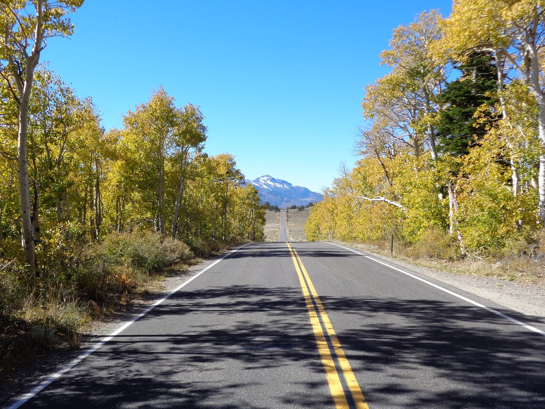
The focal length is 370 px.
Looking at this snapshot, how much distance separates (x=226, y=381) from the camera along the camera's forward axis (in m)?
4.10

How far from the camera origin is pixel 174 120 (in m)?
23.5

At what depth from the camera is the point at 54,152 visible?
17.8m

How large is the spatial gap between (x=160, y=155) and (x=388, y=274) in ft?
56.0

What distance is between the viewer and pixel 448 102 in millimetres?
20720

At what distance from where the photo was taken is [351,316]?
260 inches

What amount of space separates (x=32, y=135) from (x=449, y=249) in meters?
17.2

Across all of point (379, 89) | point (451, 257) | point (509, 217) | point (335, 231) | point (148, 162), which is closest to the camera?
point (509, 217)

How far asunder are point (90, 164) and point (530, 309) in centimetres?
2363

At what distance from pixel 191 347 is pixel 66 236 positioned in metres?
5.83

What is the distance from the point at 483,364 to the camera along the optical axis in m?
4.42

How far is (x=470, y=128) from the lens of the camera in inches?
751

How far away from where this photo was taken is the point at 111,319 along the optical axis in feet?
23.3

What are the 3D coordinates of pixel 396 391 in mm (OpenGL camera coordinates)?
(1251, -1882, -3758)

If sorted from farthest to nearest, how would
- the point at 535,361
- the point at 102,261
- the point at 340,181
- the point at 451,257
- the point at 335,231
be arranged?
the point at 335,231
the point at 340,181
the point at 451,257
the point at 102,261
the point at 535,361

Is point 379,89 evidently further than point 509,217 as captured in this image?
Yes

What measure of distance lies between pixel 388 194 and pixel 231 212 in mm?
24699

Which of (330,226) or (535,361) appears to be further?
(330,226)

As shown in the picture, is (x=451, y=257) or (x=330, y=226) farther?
(x=330, y=226)

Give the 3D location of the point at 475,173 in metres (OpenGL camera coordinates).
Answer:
(8.24, 1.26, -15.04)

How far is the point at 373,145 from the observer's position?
2658 centimetres

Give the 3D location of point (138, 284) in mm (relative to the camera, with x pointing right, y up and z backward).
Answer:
(-3795, -2270, -10470)

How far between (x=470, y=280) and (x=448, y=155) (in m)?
8.44
